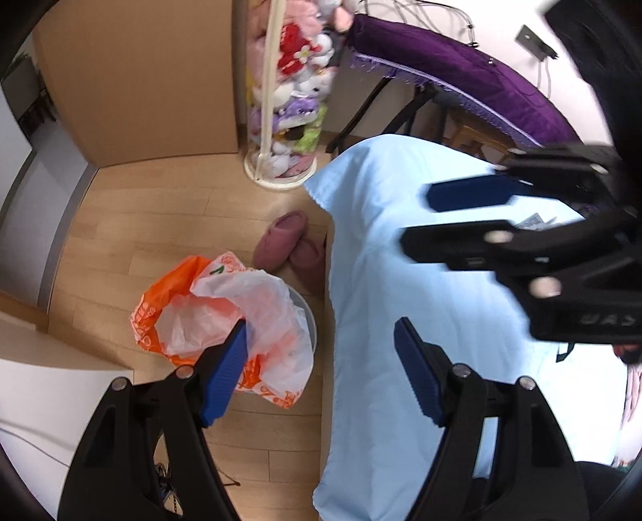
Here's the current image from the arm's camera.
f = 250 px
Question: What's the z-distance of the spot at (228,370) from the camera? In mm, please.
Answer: 83

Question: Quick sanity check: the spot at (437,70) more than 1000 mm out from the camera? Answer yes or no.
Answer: No.

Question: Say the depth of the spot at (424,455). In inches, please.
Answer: 8

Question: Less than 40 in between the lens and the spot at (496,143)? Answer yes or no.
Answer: Yes.

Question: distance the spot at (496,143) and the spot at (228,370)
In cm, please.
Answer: 98

